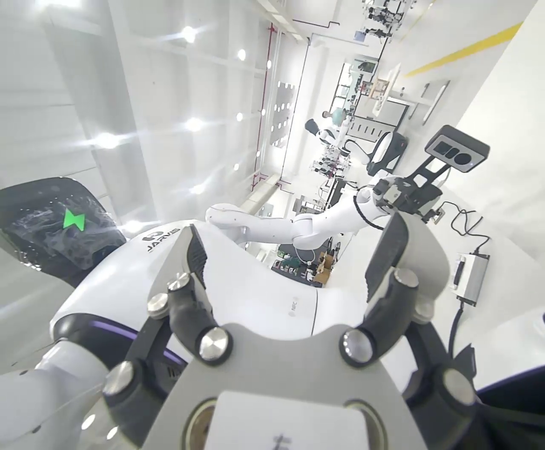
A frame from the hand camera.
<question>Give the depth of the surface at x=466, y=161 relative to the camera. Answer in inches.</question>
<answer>About 10.0 inches.</answer>
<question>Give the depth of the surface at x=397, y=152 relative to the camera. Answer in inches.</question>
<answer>About 106.0 inches.</answer>
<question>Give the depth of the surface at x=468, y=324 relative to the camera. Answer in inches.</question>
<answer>About 14.0 inches.</answer>
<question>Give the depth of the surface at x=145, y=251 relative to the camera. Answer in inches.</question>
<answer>About 13.2 inches.</answer>
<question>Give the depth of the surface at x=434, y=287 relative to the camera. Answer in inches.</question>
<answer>About 2.9 inches.</answer>
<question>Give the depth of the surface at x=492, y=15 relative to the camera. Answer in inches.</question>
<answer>About 67.7 inches.</answer>
